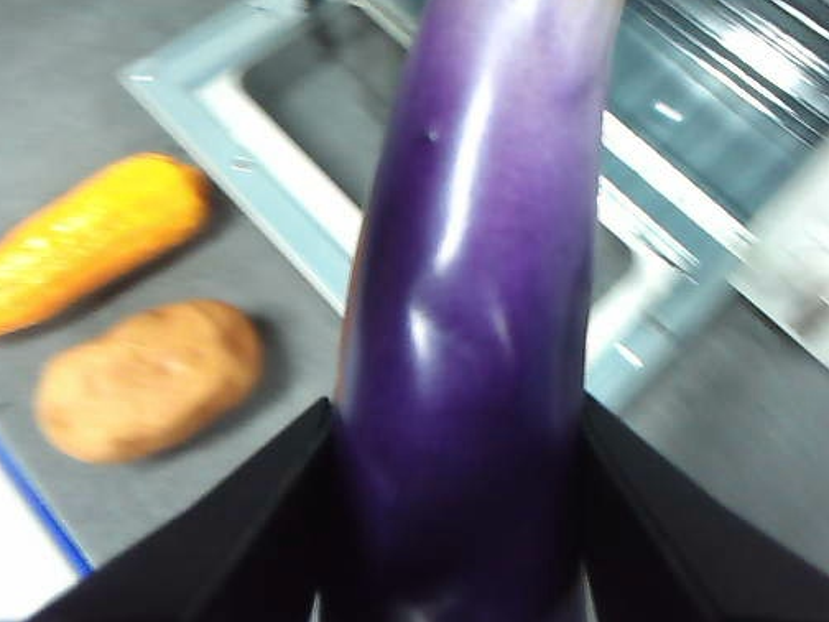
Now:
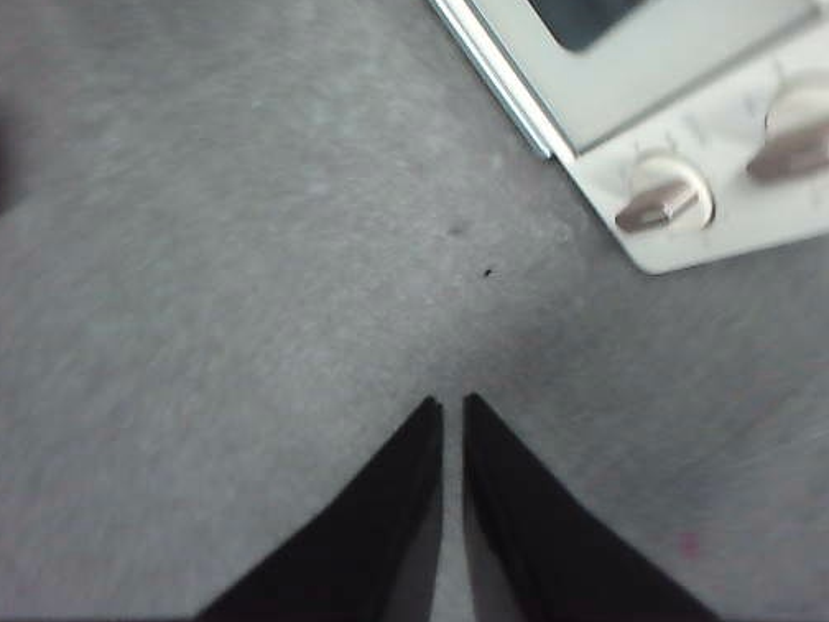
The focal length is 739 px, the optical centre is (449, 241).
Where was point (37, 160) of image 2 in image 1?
[316, 350]
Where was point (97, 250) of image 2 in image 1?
hidden
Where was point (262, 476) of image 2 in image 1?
hidden
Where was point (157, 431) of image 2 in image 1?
hidden
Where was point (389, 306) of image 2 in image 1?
hidden
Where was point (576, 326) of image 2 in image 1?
[789, 444]
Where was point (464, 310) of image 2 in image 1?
[675, 437]
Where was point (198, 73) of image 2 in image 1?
hidden
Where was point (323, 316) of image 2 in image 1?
hidden
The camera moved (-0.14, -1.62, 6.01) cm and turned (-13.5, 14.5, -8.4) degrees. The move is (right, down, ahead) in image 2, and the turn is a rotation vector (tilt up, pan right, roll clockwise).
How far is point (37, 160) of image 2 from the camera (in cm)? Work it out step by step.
In image 1: (316, 350)
Lens distortion: small
Without the rotation = (316, 350) rotated by (13.5, -14.5, 8.4) degrees = (107, 139)
Parallax in x = 107 - 37 = 70 px
Pixels from centre = 107 - 449 = -342 px
Depth = (focal length * move right - pixels from centre * move ahead) / parallax = (739 * (-0.14) - (-342) * 6.01) / 70 = (-103.46 - (-2055.42)) / 70 = 1951.96 / 70 = 27.9 cm
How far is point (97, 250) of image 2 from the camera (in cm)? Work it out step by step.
In image 1: hidden, so can't triangulate
Estimated depth: about 28.7 cm
